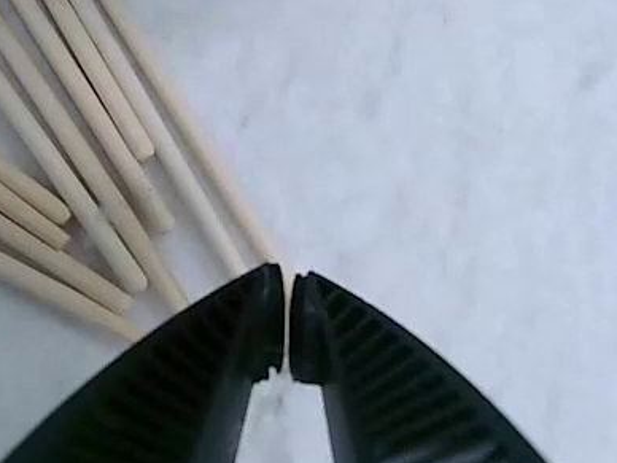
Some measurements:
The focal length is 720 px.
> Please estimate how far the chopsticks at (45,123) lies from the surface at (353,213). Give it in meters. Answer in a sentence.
The surface at (353,213) lies at a distance from the chopsticks at (45,123) of about 0.083 meters.
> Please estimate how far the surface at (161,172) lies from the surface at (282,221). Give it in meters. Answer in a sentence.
The surface at (282,221) lies at a distance from the surface at (161,172) of about 0.034 meters.
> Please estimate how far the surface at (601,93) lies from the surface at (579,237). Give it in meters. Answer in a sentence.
The surface at (579,237) lies at a distance from the surface at (601,93) of about 0.044 meters.
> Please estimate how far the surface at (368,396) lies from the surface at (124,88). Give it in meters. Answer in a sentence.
The surface at (124,88) lies at a distance from the surface at (368,396) of about 0.117 meters.
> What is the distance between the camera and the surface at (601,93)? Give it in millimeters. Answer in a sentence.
Looking through the camera, the surface at (601,93) is about 208 millimeters away.
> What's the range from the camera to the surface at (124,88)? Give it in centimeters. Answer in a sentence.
From the viewpoint of this photo, the surface at (124,88) is 18.4 centimeters away.
